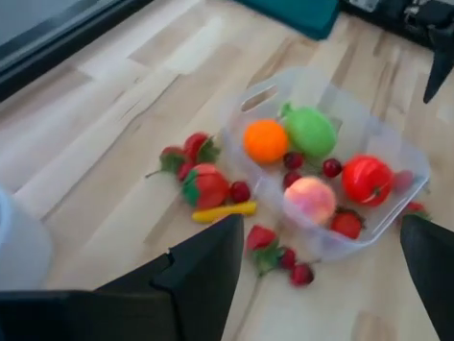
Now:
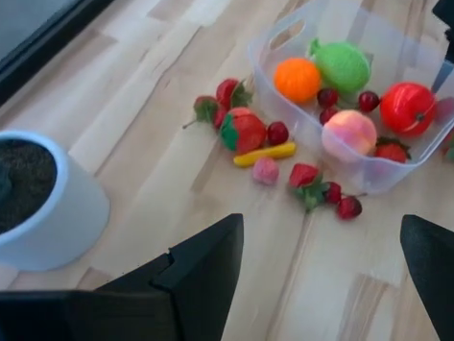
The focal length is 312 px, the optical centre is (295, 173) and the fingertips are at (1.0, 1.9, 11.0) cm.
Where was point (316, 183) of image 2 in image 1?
[271, 248]
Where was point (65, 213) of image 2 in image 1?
[5, 259]
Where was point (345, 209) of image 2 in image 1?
[298, 275]
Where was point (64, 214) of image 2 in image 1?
[4, 260]
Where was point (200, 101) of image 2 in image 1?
[166, 152]
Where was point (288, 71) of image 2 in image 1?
[257, 133]
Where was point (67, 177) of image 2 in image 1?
[11, 220]
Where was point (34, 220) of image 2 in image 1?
out of view
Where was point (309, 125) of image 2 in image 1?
[271, 188]
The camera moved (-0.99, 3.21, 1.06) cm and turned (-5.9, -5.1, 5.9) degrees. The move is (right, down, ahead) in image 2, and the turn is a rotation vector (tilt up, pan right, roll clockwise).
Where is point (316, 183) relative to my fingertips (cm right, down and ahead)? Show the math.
Same point in image 1: (271, 248)
Lens distortion: small
With the camera's turn undone = (271, 248) rotated by (5.9, 5.1, -5.9) degrees = (305, 215)
Shift in y = 215 - 183 = 32 px
Pixels from centre = 215 - 173 = 42 px
Depth = (focal length · move down - pixels from centre · move ahead) / shift = (312 · 3.21 - 42 · 1.06) / 32 = (1001.52 - 44.52) / 32 = 957 / 32 = 29.9 cm
Right of the camera = (x - centre x) · depth / focal length = (316 - 295) · 29.9 / 312 = 2.0 cm
Down from the camera = (y - centre y) · depth / focal length = (183 - 173) · 29.9 / 312 = 1.0 cm
From the fingertips = (right, down, depth) - fingertips = (2.0, 1.0, 29.9) - (1.0, 1.9, 11.0) = (1.0, -0.9, 18.9) cm
Is that point where the fingertips would close? no
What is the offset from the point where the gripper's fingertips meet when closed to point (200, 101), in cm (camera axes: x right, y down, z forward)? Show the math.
Same point in image 1: (166, 152)
Lens distortion: small
With the camera's turn undone = (166, 152) rotated by (5.9, 5.1, -5.9) degrees = (193, 132)
Shift in y = 132 - 101 = 31 px
Pixels from centre = 132 - 173 = -41 px
Depth = (focal length · move down - pixels from centre · move ahead) / shift = (312 · 3.21 - (-41) · 1.06) / 31 = (1001.52 - (-43.46)) / 31 = 1044.98 / 31 = 33.7 cm
Right of the camera = (x - centre x) · depth / focal length = (200 - 295) · 33.7 / 312 = -10.3 cm
Down from the camera = (y - centre y) · depth / focal length = (101 - 173) · 33.7 / 312 = -7.8 cm
From the fingertips = (right, down, depth) - fingertips = (-10.3, -7.8, 33.7) - (1.0, 1.9, 11.0) = (-11.3, -9.7, 22.7) cm
Is that point where the fingertips would close? no
